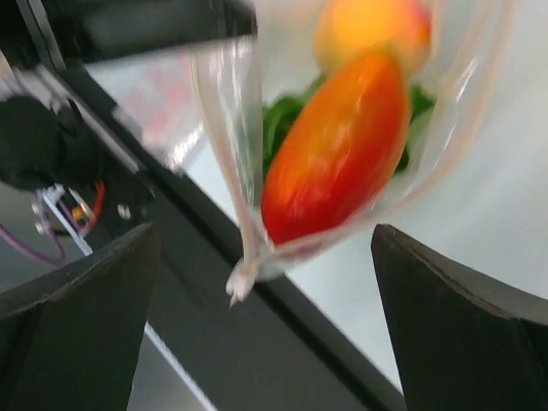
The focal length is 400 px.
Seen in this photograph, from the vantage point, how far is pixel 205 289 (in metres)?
0.422

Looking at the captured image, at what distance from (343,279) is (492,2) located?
11.40 inches

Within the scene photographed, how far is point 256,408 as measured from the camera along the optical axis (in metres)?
0.389

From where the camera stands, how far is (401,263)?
0.120 meters

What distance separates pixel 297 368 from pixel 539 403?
0.335m

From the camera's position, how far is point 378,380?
1.170 ft

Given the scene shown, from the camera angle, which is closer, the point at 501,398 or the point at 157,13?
the point at 501,398

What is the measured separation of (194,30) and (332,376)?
313mm

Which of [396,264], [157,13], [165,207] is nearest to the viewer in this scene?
[396,264]

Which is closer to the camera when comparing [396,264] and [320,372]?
[396,264]

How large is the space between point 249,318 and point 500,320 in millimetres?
346

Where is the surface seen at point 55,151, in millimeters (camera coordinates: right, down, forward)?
(-215, -55, 395)

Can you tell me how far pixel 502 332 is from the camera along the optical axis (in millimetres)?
75

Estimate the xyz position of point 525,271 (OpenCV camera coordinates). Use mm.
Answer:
(210, 54, 343)

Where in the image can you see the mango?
(341, 150)

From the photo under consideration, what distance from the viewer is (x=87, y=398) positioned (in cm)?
9.2

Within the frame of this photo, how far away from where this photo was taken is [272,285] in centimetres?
40.3

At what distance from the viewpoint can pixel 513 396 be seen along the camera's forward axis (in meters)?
0.074
